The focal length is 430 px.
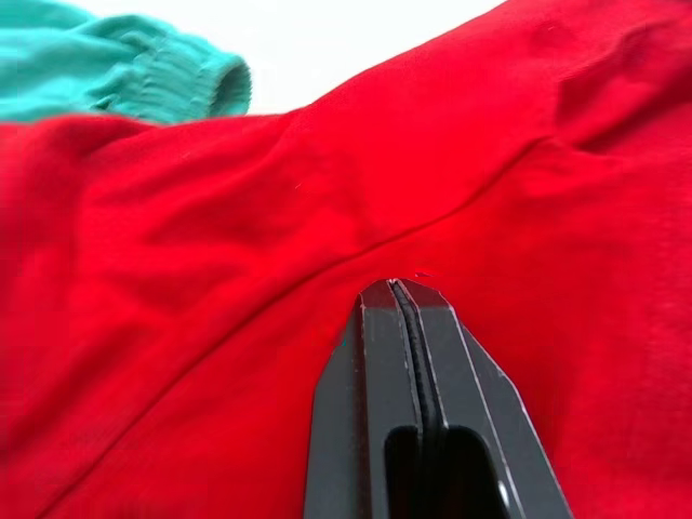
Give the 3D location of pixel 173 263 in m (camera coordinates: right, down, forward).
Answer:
(-0.042, 0.001, 0.102)

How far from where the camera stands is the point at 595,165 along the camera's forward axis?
0.105 m

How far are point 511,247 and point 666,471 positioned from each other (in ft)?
0.160

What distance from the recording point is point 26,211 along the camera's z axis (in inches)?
3.71

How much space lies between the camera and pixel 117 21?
0.162 meters

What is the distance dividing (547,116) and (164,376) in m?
0.113

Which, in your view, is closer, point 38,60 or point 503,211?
point 503,211

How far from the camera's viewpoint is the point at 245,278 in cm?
10.2

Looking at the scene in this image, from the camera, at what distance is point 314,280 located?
10.1cm

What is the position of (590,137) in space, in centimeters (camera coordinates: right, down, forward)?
(6.5, -3.2, 11.1)

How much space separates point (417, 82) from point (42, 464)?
0.399 feet

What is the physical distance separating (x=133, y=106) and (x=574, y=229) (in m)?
0.140

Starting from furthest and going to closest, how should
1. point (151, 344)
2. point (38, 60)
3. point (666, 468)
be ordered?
1. point (38, 60)
2. point (151, 344)
3. point (666, 468)

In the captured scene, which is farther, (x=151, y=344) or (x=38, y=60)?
(x=38, y=60)

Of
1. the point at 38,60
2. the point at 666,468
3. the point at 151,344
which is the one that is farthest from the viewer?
the point at 38,60

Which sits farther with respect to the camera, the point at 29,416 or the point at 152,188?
the point at 152,188

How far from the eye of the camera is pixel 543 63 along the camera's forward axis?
0.120 meters

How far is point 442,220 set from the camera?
10.6 cm

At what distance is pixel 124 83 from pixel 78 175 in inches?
2.26

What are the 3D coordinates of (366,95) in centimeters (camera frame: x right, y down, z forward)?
(0.5, -4.5, 11.7)

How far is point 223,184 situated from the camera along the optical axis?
110 millimetres

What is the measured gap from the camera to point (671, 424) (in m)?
0.067

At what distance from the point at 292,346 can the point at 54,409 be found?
0.048 m
